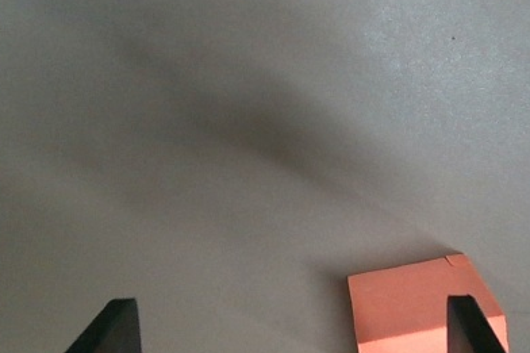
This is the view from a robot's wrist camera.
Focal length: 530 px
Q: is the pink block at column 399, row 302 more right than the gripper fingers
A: yes
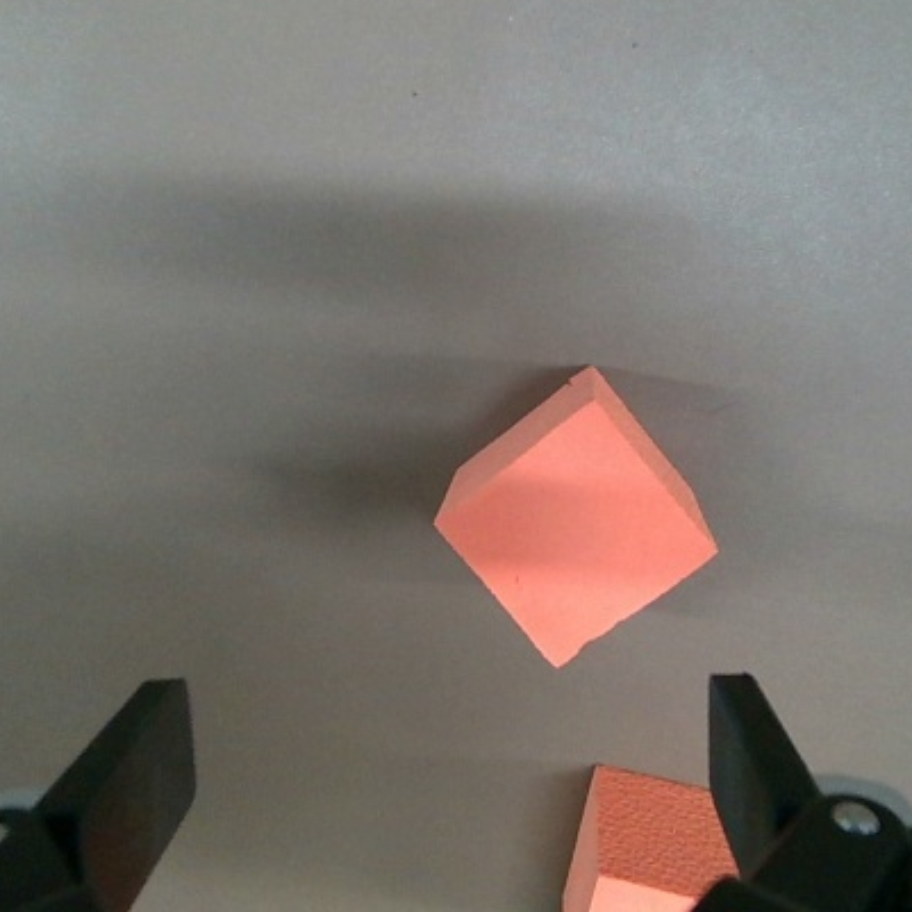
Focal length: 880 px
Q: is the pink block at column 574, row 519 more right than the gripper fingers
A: yes
